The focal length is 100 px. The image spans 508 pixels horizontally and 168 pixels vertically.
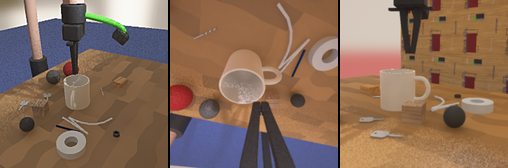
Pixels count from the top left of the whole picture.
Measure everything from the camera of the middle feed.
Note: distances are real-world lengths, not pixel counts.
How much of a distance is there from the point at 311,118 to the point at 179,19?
1.567 ft

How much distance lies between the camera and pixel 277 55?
0.227m

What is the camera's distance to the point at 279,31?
19.6 centimetres

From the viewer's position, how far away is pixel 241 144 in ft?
7.442

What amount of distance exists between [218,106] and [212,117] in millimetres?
35

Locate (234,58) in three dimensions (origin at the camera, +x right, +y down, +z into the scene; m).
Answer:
(-0.038, -0.048, 0.187)

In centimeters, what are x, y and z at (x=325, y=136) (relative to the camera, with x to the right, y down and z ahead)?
(33.1, 24.1, 47.6)

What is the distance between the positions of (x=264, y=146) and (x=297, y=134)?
108.5cm

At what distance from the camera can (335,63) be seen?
8.71 inches

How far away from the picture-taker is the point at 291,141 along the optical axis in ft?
7.265

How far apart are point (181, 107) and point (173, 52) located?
0.129 m

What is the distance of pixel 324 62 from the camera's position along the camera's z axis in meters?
0.223

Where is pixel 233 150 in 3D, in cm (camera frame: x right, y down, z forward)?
(-49.8, 161.2, 247.0)

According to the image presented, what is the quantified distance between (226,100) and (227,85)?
0.121m

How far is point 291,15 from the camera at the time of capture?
181mm

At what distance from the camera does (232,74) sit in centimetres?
24.5

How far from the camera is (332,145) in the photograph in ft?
1.780

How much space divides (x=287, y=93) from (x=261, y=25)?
20.0 cm
